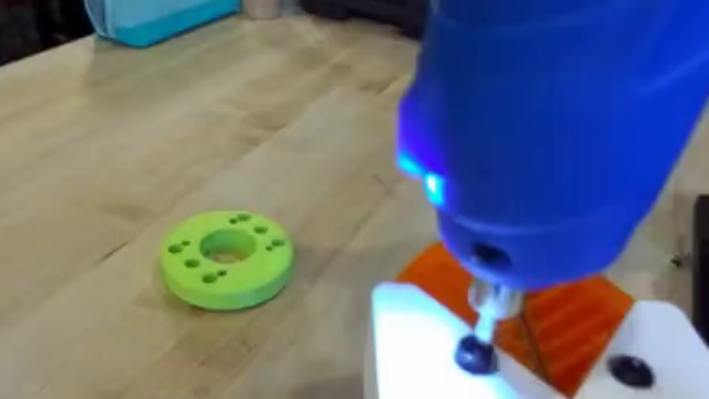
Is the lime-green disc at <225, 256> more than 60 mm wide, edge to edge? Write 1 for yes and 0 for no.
1

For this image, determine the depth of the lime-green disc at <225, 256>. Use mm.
around 416 mm

